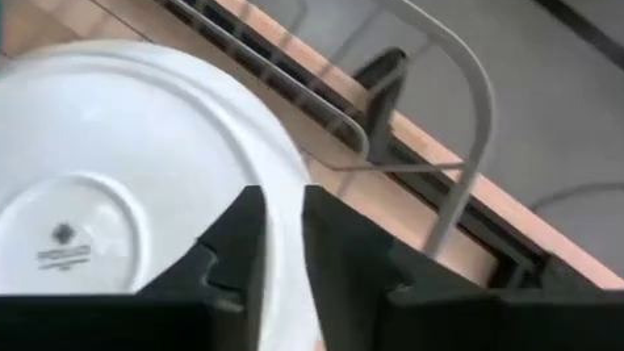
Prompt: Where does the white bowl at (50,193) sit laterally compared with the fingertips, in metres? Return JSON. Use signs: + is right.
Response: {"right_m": -0.101}

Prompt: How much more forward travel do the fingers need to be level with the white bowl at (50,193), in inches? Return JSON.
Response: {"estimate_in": 2.7}

